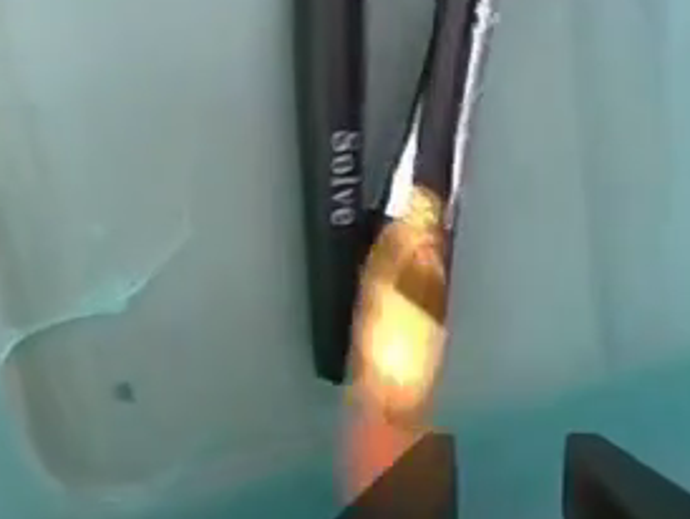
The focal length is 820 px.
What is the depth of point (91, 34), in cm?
12.8
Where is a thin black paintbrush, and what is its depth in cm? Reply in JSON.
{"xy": [328, 263], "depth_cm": 14.5}
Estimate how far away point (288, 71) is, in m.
0.144
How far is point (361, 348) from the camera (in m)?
0.151
